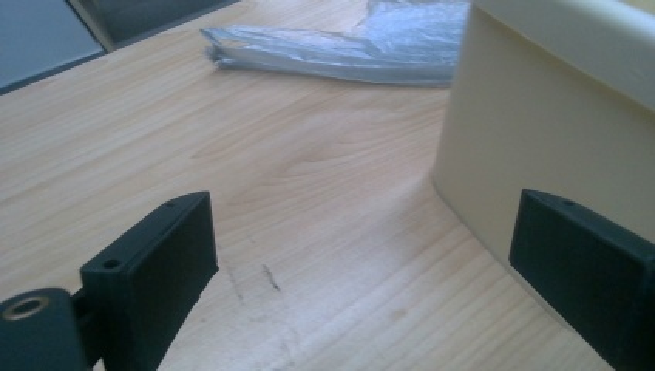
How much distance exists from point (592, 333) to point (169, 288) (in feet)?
0.30

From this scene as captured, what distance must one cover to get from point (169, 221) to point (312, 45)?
242mm

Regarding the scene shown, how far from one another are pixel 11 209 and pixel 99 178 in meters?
0.06

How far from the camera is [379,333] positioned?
0.18 m

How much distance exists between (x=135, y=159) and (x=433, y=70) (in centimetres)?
25.0

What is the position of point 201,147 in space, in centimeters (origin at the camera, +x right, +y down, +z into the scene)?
(-10.0, -2.9, 26.4)

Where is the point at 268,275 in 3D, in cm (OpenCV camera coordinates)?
(-3.7, 5.6, 20.6)

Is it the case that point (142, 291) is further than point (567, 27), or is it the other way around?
point (567, 27)

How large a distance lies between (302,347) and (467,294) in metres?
0.10

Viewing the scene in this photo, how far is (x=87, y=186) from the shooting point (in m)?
0.25

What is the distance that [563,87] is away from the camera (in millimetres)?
120

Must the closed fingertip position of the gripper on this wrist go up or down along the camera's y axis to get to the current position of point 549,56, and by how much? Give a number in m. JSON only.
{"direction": "up", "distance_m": 0.053}

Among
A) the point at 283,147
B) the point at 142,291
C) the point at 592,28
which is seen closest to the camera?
the point at 142,291

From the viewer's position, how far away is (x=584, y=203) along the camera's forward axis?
12.3 centimetres

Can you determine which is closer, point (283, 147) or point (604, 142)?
point (604, 142)

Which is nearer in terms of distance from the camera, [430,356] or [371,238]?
[430,356]

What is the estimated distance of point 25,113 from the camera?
0.30 metres

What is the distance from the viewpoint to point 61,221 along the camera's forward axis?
9.30 inches

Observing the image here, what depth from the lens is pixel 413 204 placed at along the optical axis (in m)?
0.23

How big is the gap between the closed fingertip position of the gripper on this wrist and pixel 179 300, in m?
0.06

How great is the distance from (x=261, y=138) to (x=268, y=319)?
0.446 feet

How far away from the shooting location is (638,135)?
0.346 feet

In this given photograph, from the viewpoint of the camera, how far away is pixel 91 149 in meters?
0.27

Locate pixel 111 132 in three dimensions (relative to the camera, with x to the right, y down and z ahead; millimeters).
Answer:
(-182, -44, 280)

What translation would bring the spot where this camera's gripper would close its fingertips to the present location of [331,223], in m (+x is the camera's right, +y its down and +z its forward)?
(-0.008, 0.018, 0.108)

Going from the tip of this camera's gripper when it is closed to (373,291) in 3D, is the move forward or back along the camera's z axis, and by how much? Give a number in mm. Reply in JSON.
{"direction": "forward", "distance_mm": 83}

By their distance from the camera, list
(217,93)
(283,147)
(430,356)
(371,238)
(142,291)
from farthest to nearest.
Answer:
(217,93) > (283,147) > (371,238) > (430,356) > (142,291)
